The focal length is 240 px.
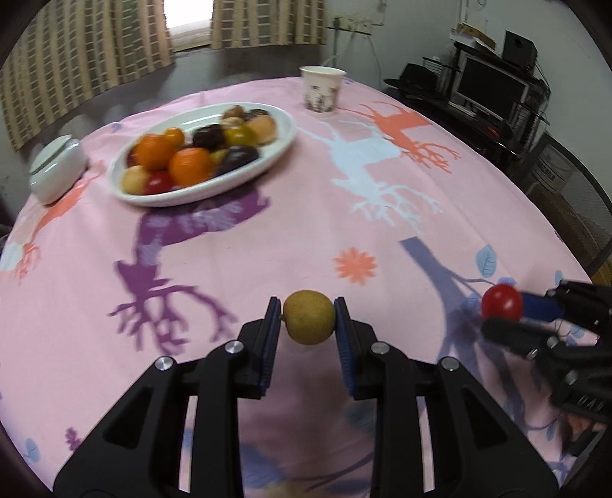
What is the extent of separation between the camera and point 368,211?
218 mm

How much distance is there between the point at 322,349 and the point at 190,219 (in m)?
0.161

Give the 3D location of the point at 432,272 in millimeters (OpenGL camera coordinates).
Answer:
(106, -25, -177)

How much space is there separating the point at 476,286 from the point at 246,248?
0.669ft

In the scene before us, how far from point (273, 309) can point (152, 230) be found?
6.23 inches

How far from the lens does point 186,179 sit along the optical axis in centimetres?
20.1

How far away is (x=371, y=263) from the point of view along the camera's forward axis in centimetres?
18.1

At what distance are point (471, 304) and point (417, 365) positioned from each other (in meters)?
0.129

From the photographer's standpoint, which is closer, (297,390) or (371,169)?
(297,390)

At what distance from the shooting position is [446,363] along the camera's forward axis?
0.063 m

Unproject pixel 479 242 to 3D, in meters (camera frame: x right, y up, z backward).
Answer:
(0.182, 0.001, -0.197)

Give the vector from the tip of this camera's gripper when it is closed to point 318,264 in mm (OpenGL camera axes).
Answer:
(9, 18, -48)

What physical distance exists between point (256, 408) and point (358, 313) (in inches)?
3.64

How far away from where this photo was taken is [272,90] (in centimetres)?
43.6

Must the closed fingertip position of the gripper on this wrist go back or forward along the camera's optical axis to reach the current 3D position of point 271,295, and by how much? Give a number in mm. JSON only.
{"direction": "forward", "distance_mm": 30}

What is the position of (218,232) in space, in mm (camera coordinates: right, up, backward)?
(-75, 9, -194)

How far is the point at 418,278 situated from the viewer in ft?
0.569

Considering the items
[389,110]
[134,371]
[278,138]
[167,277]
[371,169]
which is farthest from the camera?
[389,110]

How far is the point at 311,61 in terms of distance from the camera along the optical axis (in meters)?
0.857

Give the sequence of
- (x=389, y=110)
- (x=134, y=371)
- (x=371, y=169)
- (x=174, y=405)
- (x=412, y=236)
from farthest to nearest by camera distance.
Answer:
(x=389, y=110), (x=371, y=169), (x=412, y=236), (x=134, y=371), (x=174, y=405)

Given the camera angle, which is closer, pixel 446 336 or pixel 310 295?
pixel 310 295

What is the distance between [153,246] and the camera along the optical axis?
179 mm

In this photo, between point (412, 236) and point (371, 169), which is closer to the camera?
point (412, 236)

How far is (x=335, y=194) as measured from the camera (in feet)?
0.760

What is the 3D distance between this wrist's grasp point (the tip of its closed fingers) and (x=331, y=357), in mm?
40

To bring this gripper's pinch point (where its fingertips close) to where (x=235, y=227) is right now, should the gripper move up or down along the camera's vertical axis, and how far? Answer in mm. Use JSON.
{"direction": "up", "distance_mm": 48}

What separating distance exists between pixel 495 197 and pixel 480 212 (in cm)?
5.8
